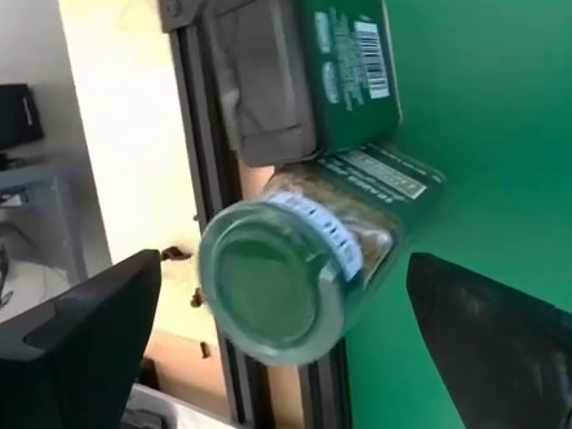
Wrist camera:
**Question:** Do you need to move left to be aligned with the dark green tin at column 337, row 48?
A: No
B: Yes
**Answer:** A

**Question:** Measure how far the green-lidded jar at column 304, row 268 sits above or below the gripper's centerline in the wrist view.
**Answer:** Up 0.7 cm

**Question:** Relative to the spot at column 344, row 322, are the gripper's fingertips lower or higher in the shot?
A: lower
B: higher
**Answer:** B

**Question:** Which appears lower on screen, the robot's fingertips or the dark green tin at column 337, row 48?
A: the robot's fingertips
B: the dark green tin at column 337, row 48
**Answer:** A

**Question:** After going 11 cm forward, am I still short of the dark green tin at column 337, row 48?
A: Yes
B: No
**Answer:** B

